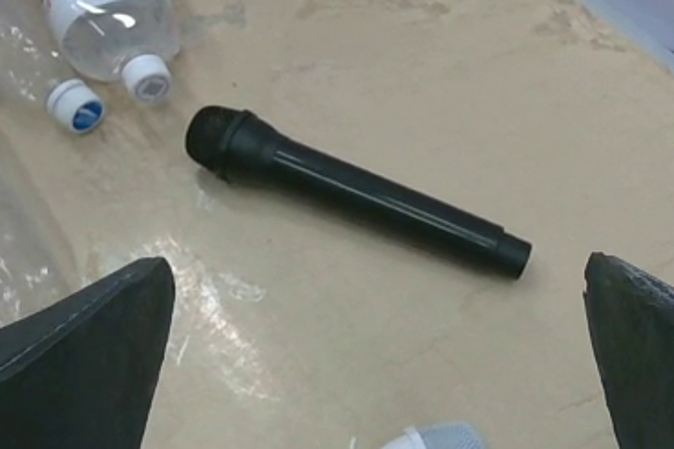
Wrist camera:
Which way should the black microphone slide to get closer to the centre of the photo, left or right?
right

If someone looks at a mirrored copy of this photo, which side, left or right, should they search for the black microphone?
right

